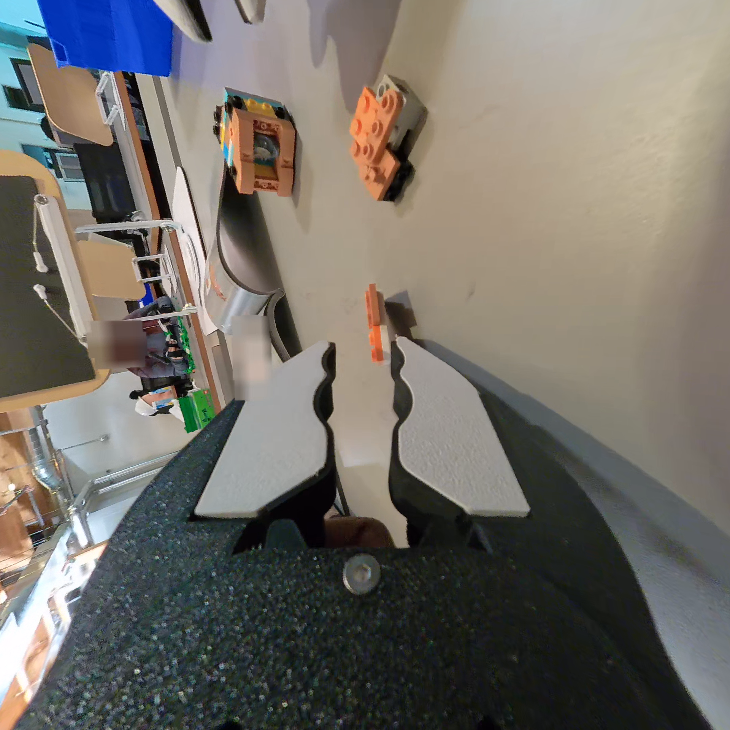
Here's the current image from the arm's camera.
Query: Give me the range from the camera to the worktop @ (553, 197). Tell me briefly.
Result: Relative to the camera, the worktop @ (553, 197) sits at a depth of 0.085 meters.
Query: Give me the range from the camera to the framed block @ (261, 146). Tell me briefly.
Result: Relative to the camera, the framed block @ (261, 146) sits at a depth of 0.181 meters.
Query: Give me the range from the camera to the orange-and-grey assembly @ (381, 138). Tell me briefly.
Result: Relative to the camera, the orange-and-grey assembly @ (381, 138) sits at a depth of 0.112 meters.
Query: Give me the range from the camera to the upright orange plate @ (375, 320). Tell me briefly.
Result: Relative to the camera, the upright orange plate @ (375, 320) sits at a depth of 0.133 meters.
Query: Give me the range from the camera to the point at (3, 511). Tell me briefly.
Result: Relative to the camera, the point at (3, 511) sits at a depth of 4.161 meters.
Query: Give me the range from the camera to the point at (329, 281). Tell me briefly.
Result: Relative to the camera, the point at (329, 281) sits at a depth of 0.189 meters.
